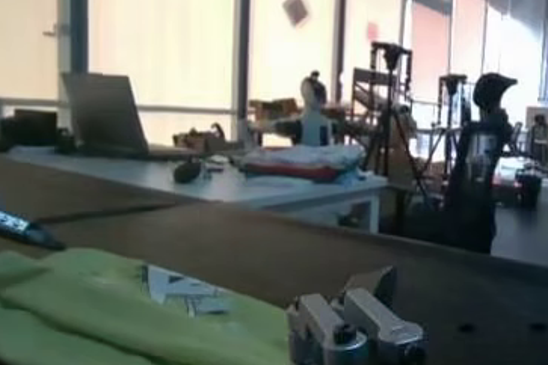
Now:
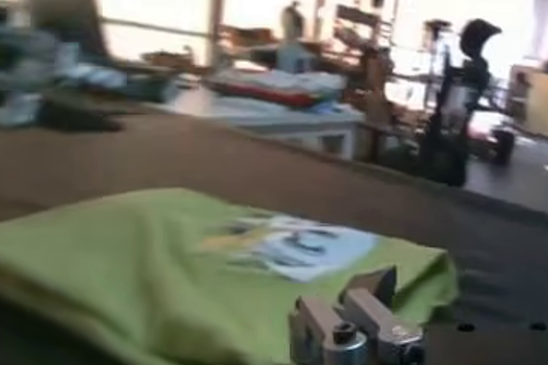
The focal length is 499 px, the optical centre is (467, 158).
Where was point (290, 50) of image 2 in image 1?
[313, 119]
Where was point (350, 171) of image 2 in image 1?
[373, 245]
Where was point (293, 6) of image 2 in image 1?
[313, 77]
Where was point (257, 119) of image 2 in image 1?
[285, 197]
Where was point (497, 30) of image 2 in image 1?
[512, 82]
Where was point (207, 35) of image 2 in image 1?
[234, 112]
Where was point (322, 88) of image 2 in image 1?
[344, 159]
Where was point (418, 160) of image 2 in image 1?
[445, 213]
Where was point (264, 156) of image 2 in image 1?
[291, 237]
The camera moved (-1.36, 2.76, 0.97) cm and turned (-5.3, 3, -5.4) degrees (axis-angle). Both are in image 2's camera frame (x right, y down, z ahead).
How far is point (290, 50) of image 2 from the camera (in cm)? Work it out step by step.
Match in image 1: (313, 119)
Lens distortion: small
Corrected for the turn = (313, 119) rotated by (5.3, -3, 5.4) degrees = (288, 55)
Disparity in y = 55 - 50 = 5 px, too small to triangulate
Estimated depth ≈ 312.4 cm
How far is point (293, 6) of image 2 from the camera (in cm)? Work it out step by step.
Match in image 1: (313, 77)
Lens distortion: small
Corrected for the turn = (313, 77) rotated by (5.3, -3, 5.4) degrees = (291, 11)
Disparity in y = 11 - 6 = 5 px, too small to triangulate
Estimated depth ≈ 312.2 cm
